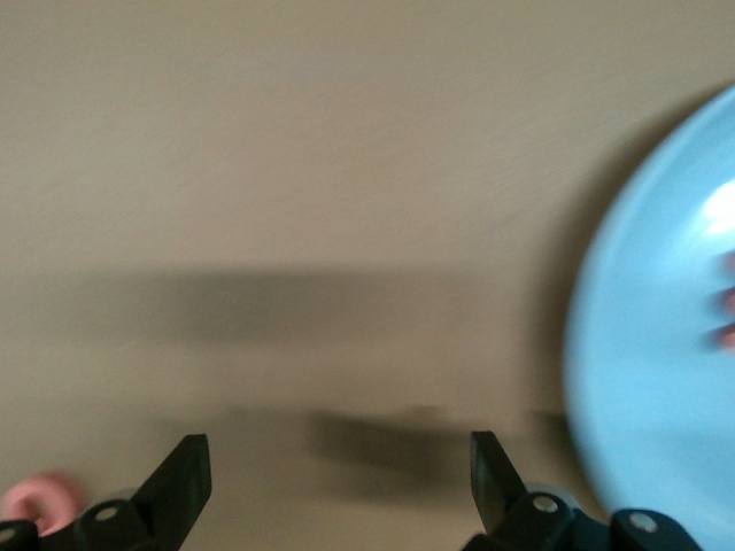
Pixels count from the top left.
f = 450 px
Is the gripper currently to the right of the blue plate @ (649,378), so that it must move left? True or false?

false

